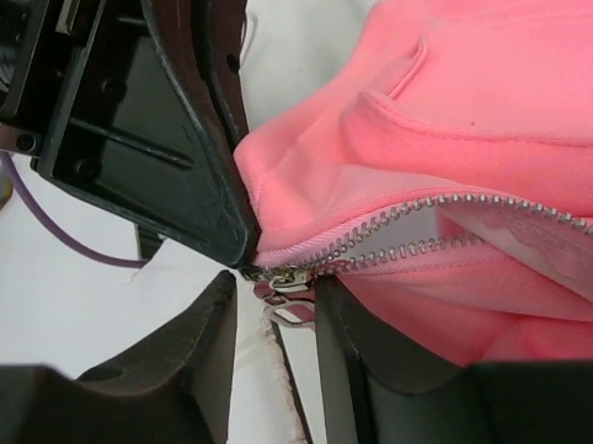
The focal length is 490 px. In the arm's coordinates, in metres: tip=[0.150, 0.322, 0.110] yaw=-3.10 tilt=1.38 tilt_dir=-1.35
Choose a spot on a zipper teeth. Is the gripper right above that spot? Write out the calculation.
Zipper teeth: pixel (329, 261)
Going straight down, the gripper lands at: (275, 284)
Error right in the image ~ 0.025 m
Error up in the image ~ -0.001 m
Image right, in the arm's axes = (cos(yaw), sin(yaw)) = (cos(-3.10), sin(-3.10)) = (-0.999, -0.042)
Image up, in the arm's axes = (-sin(yaw), cos(yaw)) = (0.042, -0.999)
Move = error right * image right + error up * image up = 0.025 * (-0.999, -0.042) + (-0.001) * (0.042, -0.999) = (-0.025, 0.000) m
New position = tip + move = (0.150, 0.322) + (-0.025, 0.000) = (0.125, 0.322) m
Length of the move = sqrt((-0.025)**2 + 0.000**2) = 0.025 m
Lined up (within 0.02 m)? 0.025 >= 0.02, so no
